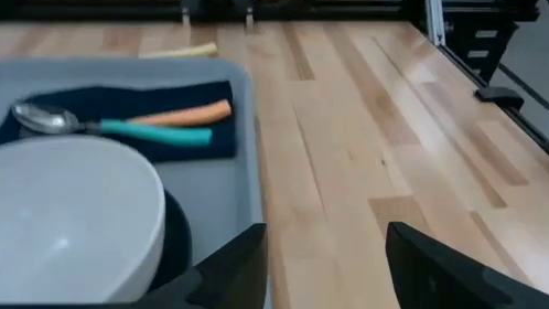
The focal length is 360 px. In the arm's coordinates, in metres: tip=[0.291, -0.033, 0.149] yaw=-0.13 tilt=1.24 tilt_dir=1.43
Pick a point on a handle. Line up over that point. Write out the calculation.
Handle: pixel (187, 138)
Where the gripper would land: below the image
Gap right in the image ~ -0.118 m
Gap up in the image ~ 0.229 m
Image right, in the arm's axes = (cos(yaw), sin(yaw)) = (cos(-0.13), sin(-0.13)) = (0.992, -0.130)
Image up, in the arm's axes = (-sin(yaw), cos(yaw)) = (0.130, 0.992)
Move = gap right * image right + gap up * image up = -0.118 * (0.992, -0.130) + 0.229 * (0.130, 0.992) = (-0.087, 0.243) m
Goal = tip + move = (0.291, -0.033) + (-0.087, 0.243) = (0.204, 0.210) m
Distance to move = sqrt((-0.087)**2 + 0.243**2) = 0.258 m
Already lined up (within 0.02 m)? 0.258 >= 0.02, so no
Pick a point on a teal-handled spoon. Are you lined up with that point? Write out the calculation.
Teal-handled spoon: pixel (45, 119)
Where the gripper would land: below the image
Gap right in the image ~ -0.262 m
Gap up in the image ~ 0.240 m
Image right, in the arm's axes = (cos(yaw), sin(yaw)) = (cos(-0.13), sin(-0.13)) = (0.992, -0.130)
Image up, in the arm's axes = (-sin(yaw), cos(yaw)) = (0.130, 0.992)
Move = gap right * image right + gap up * image up = -0.262 * (0.992, -0.130) + 0.240 * (0.130, 0.992) = (-0.229, 0.272) m
Goal = tip + move = (0.291, -0.033) + (-0.229, 0.272) = (0.062, 0.239) m
Distance to move = sqrt((-0.229)**2 + 0.272**2) = 0.356 m
Lined up (within 0.02 m)? 0.356 >= 0.02, so no
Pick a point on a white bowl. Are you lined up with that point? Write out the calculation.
White bowl: pixel (55, 199)
Where the gripper would land: below the image
Gap right in the image ~ -0.178 m
Gap up in the image ~ 0.110 m
Image right, in the arm's axes = (cos(yaw), sin(yaw)) = (cos(-0.13), sin(-0.13)) = (0.992, -0.130)
Image up, in the arm's axes = (-sin(yaw), cos(yaw)) = (0.130, 0.992)
Move = gap right * image right + gap up * image up = -0.178 * (0.992, -0.130) + 0.110 * (0.130, 0.992) = (-0.162, 0.132) m
Goal = tip + move = (0.291, -0.033) + (-0.162, 0.132) = (0.129, 0.099) m
Distance to move = sqrt((-0.162)**2 + 0.132**2) = 0.209 m
Lined up (within 0.02 m)? 0.209 >= 0.02, so no
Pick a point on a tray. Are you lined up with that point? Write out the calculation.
Tray: pixel (214, 184)
Where the gripper would land: below the image
Gap right in the image ~ -0.084 m
Gap up in the image ~ 0.183 m
Image right, in the arm's axes = (cos(yaw), sin(yaw)) = (cos(-0.13), sin(-0.13)) = (0.992, -0.130)
Image up, in the arm's axes = (-sin(yaw), cos(yaw)) = (0.130, 0.992)
Move = gap right * image right + gap up * image up = -0.084 * (0.992, -0.130) + 0.183 * (0.130, 0.992) = (-0.060, 0.192) m
Goal = tip + move = (0.291, -0.033) + (-0.060, 0.192) = (0.231, 0.159) m
Distance to move = sqrt((-0.060)**2 + 0.192**2) = 0.201 m
Lined up (within 0.02 m)? 0.201 >= 0.02, so no
